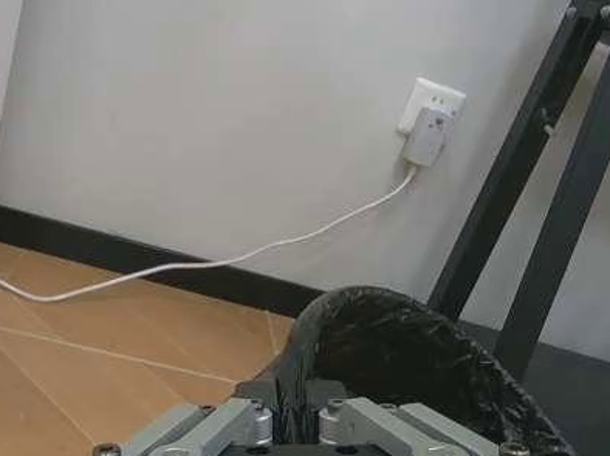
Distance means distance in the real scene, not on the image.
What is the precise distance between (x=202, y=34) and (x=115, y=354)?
448mm

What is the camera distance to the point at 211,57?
85.7 centimetres

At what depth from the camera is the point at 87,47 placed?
2.705 feet

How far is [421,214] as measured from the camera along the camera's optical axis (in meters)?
1.00

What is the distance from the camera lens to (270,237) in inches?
38.14

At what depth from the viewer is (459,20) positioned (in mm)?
899

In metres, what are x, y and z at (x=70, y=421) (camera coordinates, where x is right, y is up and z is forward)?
(-0.241, -0.200, 0.602)

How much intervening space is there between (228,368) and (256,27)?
1.548ft

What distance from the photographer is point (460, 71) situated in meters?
0.93

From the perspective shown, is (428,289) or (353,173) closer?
(353,173)

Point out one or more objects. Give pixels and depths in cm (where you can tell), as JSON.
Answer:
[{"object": "wall socket", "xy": [435, 96], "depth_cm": 92.4}, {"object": "white cable", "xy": [208, 265]}]

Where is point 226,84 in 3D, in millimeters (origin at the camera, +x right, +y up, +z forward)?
(-112, 205, 874)

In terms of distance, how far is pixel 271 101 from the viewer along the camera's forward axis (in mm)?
894

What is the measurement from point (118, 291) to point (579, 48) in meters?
0.71

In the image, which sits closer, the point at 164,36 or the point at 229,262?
the point at 164,36

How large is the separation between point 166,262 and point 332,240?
26.6cm

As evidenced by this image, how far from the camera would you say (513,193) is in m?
0.88

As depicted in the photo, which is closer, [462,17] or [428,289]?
[462,17]
